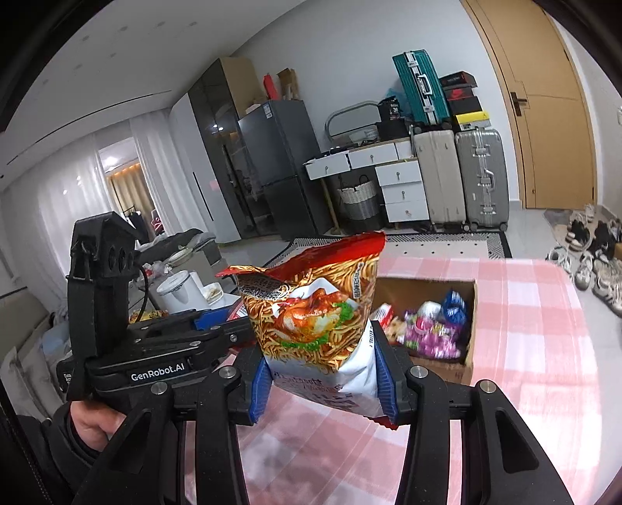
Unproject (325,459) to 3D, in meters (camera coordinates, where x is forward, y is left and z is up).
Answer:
(0.254, -0.005, -0.263)

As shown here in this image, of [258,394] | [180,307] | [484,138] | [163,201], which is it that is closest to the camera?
[258,394]

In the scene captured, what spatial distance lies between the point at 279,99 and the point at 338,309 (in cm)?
310.1

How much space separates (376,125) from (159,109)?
3718 mm

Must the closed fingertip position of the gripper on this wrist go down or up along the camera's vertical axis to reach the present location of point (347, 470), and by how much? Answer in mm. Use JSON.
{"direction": "down", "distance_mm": 229}

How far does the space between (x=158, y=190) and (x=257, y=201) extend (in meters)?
1.81

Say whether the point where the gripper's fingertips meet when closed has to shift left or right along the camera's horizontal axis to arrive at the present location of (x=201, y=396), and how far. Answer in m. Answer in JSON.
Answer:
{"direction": "left", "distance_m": 0.041}

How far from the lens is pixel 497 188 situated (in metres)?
1.50

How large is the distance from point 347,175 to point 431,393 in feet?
8.40

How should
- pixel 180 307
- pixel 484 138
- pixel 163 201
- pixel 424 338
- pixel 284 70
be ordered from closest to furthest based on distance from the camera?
pixel 424 338 < pixel 180 307 < pixel 484 138 < pixel 284 70 < pixel 163 201

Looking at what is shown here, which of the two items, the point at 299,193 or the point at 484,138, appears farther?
the point at 299,193

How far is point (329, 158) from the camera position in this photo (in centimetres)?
218.0

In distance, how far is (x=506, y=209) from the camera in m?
1.54

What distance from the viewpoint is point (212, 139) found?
2.90 meters

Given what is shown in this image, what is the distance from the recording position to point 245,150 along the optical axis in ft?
9.02

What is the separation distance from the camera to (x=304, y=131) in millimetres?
2447

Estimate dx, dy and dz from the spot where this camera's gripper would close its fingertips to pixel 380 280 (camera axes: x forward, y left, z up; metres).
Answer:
(0.300, -0.105, 0.017)

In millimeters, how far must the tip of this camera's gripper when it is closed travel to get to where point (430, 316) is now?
250

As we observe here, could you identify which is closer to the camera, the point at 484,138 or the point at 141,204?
the point at 484,138

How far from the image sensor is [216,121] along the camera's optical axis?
2.67 m

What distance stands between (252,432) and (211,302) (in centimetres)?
77.9

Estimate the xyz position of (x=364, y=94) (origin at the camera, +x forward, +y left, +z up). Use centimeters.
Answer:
(204.7, -45.2, 189.3)

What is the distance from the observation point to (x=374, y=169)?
2199 mm

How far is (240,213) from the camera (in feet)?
11.19

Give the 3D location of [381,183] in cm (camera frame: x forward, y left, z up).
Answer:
(207.2, -54.3, 79.8)

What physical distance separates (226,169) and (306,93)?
1.60 m
